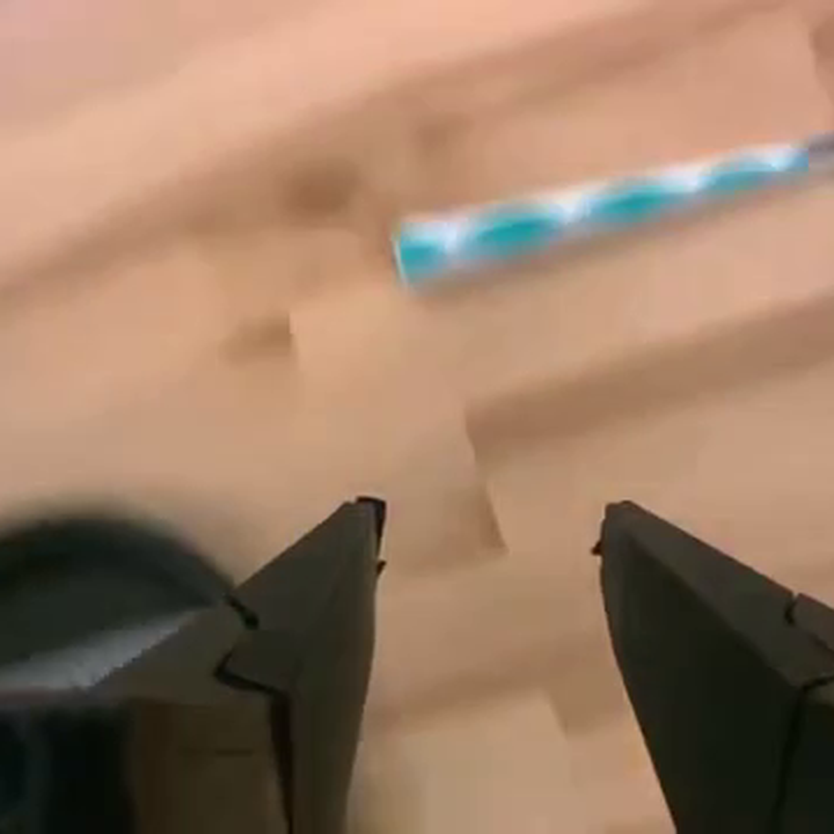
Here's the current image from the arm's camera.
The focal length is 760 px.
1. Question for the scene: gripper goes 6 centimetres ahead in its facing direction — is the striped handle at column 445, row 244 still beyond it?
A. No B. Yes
B.
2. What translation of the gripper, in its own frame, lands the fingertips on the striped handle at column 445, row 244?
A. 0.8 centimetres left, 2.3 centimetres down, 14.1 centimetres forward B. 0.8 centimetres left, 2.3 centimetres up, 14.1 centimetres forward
B.
